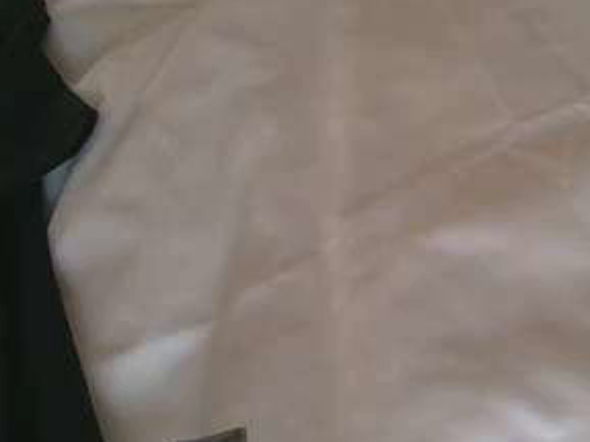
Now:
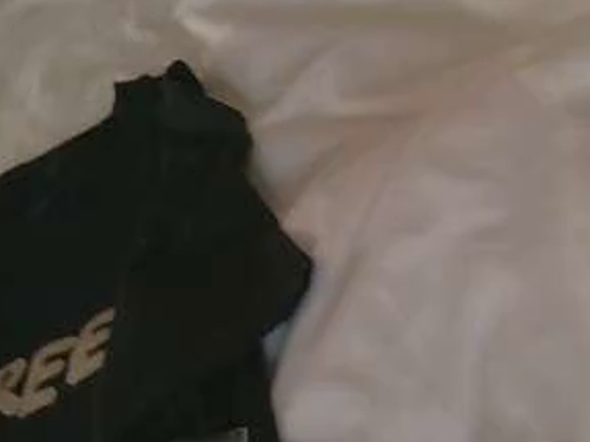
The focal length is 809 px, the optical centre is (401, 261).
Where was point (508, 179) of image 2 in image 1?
[282, 46]
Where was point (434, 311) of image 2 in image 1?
[206, 153]
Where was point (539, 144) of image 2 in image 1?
[311, 18]
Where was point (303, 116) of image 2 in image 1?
[102, 0]
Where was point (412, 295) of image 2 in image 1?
[187, 140]
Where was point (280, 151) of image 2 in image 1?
[78, 30]
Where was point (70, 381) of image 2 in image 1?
out of view
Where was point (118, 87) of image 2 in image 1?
out of view
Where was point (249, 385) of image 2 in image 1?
[25, 220]
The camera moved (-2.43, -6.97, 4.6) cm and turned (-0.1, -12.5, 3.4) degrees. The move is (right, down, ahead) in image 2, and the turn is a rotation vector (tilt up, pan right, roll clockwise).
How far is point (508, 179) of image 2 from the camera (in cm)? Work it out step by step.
Same point in image 1: (282, 46)
Lens distortion: small
With the camera's turn undone = (282, 46) rotated by (0.1, 12.5, -3.4) degrees = (447, 49)
Disparity in y = 49 - 179 = -130 px
Pixels from centre = 49 - 261 = -212 px
Depth = (focal length * move down - pixels from centre * move ahead) / disparity = (809 * (-6.97) - (-212) * 4.6) / (-130) = (-5638.73 - (-975.2)) / (-130) = -4663.53 / (-130) = 35.9 cm
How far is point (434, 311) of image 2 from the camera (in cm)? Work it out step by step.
Same point in image 1: (206, 153)
Lens distortion: small
With the camera's turn undone = (206, 153) rotated by (0.1, 12.5, -3.4) degrees = (380, 161)
Disparity in y = 161 - 311 = -150 px
Pixels from centre = 161 - 261 = -100 px
Depth = (focal length * move down - pixels from centre * move ahead) / disparity = (809 * (-6.97) - (-100) * 4.6) / (-150) = (-5638.73 - (-460)) / (-150) = -5178.73 / (-150) = 34.5 cm
